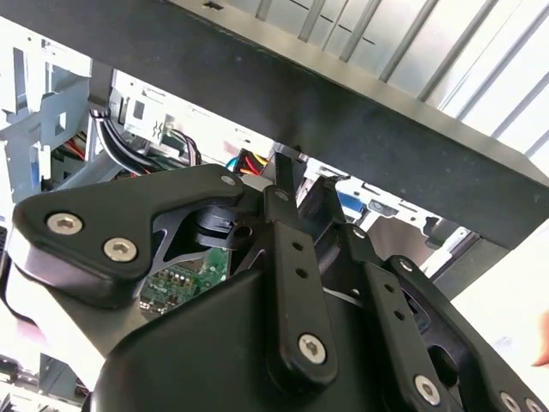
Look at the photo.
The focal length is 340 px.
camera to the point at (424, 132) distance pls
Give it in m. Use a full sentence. The depth of the point at (424, 132) is 0.147m.
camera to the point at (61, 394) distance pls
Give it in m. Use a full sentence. The depth of the point at (61, 394) is 0.371m.
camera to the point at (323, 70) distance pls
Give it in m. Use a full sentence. The depth of the point at (323, 70) is 0.145m.
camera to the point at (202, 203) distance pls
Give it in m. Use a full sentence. The depth of the point at (202, 203) is 0.100m.
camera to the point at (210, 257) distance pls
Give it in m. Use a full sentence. The depth of the point at (210, 257) is 0.430m.
